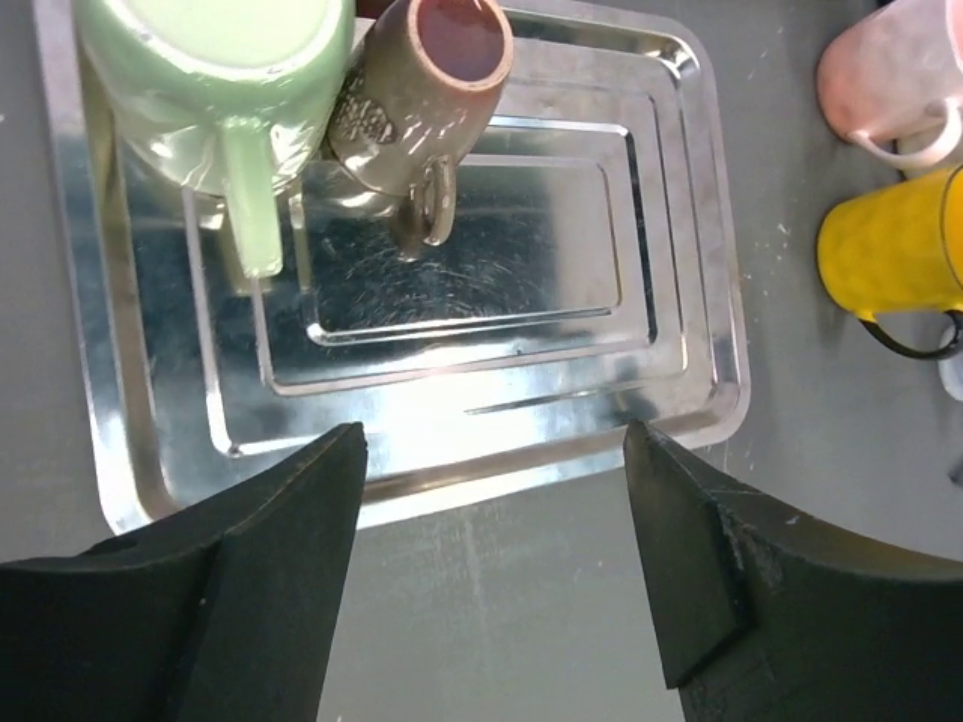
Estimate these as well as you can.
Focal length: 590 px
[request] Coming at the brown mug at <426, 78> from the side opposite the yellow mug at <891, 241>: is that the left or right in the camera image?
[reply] left
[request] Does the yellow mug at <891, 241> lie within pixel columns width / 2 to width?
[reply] yes
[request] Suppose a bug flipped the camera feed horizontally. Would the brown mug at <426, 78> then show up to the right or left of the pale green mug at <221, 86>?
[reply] left
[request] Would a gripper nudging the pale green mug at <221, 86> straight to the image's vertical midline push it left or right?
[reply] right
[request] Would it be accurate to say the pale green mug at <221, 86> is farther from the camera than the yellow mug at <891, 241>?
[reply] no
